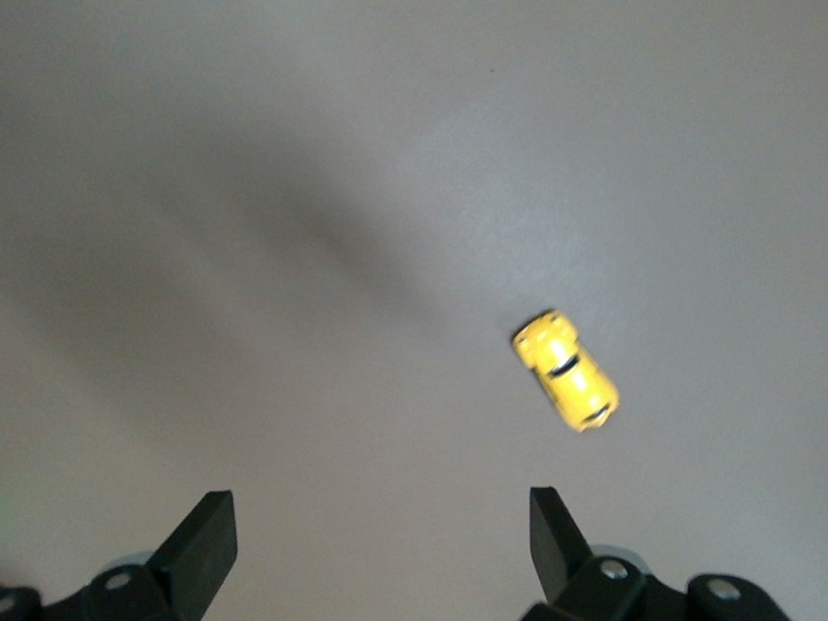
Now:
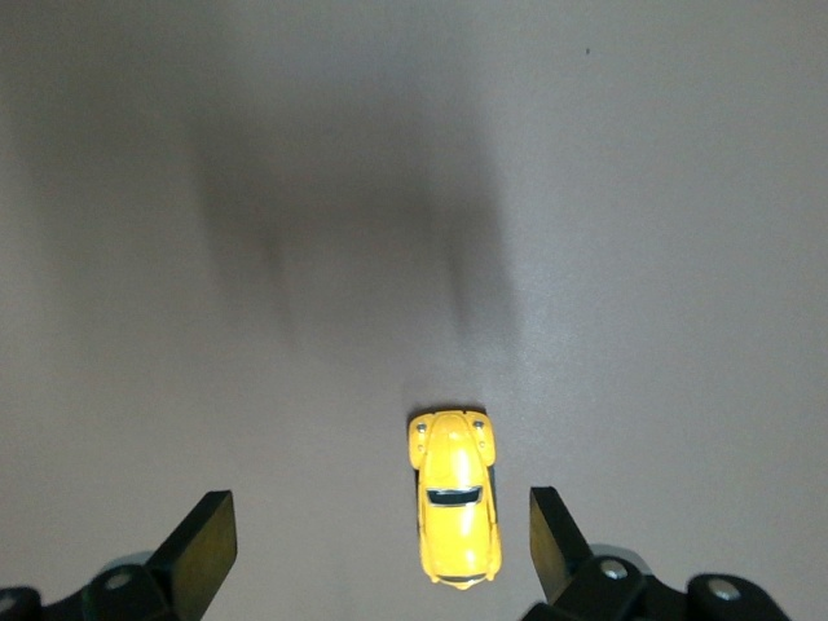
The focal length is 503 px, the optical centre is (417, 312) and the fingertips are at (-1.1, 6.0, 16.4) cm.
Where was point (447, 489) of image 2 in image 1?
[557, 365]
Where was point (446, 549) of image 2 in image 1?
[578, 403]
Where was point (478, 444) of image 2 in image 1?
[559, 331]
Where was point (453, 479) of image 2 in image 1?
[557, 358]
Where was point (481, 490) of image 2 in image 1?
[578, 355]
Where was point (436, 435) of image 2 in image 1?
[533, 339]
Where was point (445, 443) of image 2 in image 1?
[541, 341]
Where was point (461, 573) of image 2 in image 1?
[594, 411]
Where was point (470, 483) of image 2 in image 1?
[568, 355]
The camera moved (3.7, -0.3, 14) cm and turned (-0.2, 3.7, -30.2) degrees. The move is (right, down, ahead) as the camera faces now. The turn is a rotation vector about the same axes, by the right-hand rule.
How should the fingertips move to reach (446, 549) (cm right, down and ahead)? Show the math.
Same point in image 1: (578, 403)
Lens distortion: small
Without the rotation = (578, 403) rotated by (0.2, -3.7, 30.2) degrees = (479, 459)
Disparity in y = 459 − 549 = -90 px
Pixels from centre = 459 − 312 = 147 px
Depth = (focal length × move down − pixels from centre × move ahead) / disparity = (503 × (-0.3) − 147 × 14) / (-90) = (-150.9 − 2058) / (-90) = -2208.9 / (-90) = 24.5 cm
Right of the camera = (x − centre x) × depth / focal length = (446 − 417) × 24.5 / 503 = 1.4 cm
Down from the camera = (y − centre y) × depth / focal length = (549 − 312) × 24.5 / 503 = 11.5 cm
From the fingertips = (right, down, depth) − fingertips = (1.4, 11.5, 24.5) − (-1.1, 6.0, 16.4) = (2.5, 5.5, 8.1) cm
Is that point where the fingertips would close? no
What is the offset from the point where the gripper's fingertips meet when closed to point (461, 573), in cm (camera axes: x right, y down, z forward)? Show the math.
Same point in image 1: (594, 411)
Lens distortion: small
Without the rotation = (594, 411) rotated by (0.2, -3.7, 30.2) degrees = (488, 474)
Disparity in y = 474 − 573 = -99 px
Pixels from centre = 474 − 312 = 162 px
Depth = (focal length × move down − pixels from centre × move ahead) / disparity = (503 × (-0.3) − 162 × 14) / (-99) = (-150.9 − 2268) / (-99) = -2418.9 / (-99) = 24.4 cm
Right of the camera ≈ 2.2 cm
Down from the camera ≈ 12.8 cm
From the fingertips = (right, down, depth) − fingertips = (2.2, 12.8, 24.4) − (-1.1, 6.0, 16.4) = (3.3, 6.8, 8.0) cm
Is that point where the fingertips would close? no
